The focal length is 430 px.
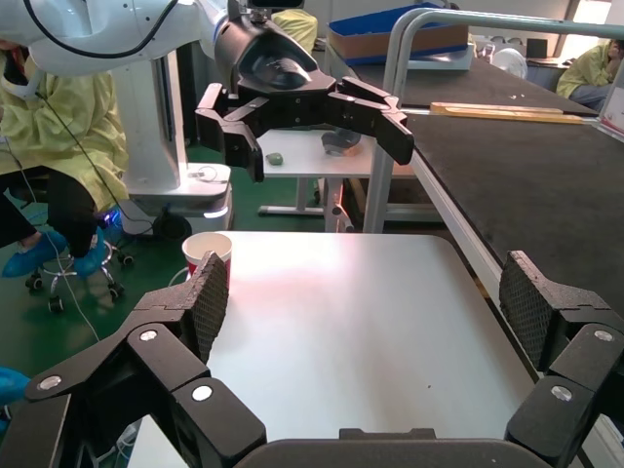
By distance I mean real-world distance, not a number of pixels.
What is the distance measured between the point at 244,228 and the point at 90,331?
38.34 inches

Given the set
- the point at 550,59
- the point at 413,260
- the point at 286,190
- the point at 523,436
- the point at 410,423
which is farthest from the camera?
the point at 550,59

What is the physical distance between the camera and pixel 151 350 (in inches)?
3.81

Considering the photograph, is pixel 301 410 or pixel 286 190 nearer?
pixel 301 410

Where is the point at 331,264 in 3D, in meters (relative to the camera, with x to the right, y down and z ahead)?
(0.041, 0.065, 0.892)

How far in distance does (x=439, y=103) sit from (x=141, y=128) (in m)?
1.441

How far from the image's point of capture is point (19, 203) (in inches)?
70.57

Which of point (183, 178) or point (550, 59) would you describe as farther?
point (550, 59)

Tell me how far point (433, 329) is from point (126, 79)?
69.15 inches

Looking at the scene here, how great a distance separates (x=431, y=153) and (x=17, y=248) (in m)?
2.218

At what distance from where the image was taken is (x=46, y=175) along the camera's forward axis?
167.3cm

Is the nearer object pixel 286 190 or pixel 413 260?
pixel 413 260

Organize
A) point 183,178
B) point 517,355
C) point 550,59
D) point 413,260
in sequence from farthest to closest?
point 550,59
point 183,178
point 413,260
point 517,355

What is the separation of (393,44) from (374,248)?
49.0 centimetres

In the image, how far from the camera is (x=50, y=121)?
1617mm

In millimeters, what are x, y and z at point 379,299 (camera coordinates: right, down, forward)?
(129, 125, 802)

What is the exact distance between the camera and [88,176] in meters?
1.639

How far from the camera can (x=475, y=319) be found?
761mm

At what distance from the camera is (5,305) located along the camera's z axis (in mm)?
1887

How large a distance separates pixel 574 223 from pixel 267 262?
1.849ft

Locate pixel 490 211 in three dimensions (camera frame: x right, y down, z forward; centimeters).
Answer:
(27.4, -3.5, 63.6)

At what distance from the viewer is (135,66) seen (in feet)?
6.140

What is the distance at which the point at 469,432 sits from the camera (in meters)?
0.564
